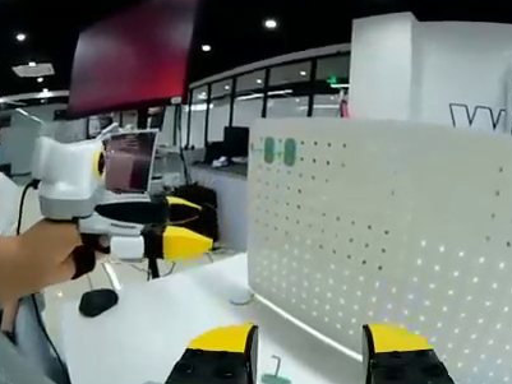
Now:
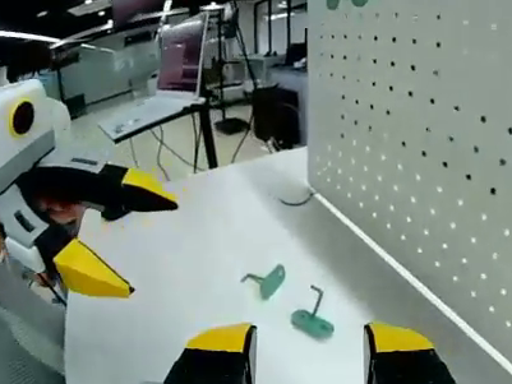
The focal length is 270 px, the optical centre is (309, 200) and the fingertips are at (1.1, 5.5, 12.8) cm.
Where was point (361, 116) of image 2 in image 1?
[291, 242]
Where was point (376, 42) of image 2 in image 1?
[300, 193]
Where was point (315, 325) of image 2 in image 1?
[278, 382]
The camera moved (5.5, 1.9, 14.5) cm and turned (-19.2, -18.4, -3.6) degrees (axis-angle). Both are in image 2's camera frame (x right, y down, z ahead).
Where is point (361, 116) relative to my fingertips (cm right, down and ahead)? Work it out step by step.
Same point in image 1: (291, 242)
Lens distortion: too large to triangulate
Depth ~ 29.6 cm
Right of the camera ~ 6.0 cm
Down from the camera ~ -9.7 cm
Offset = (right, down, depth) - fingertips = (6.0, -9.7, 29.6) - (1.1, 5.5, 12.8) = (4.9, -15.2, 16.8) cm
Is that point where the fingertips would close? no
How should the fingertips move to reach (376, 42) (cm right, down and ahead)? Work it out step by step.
Same point in image 1: (300, 193)
Lens distortion: too large to triangulate
Depth ~ 23.7 cm
Right of the camera ~ 6.8 cm
Down from the camera ~ -16.2 cm
Offset = (right, down, depth) - fingertips = (6.8, -16.2, 23.7) - (1.1, 5.5, 12.8) = (5.7, -21.7, 10.9) cm
Is that point where the fingertips would close? no
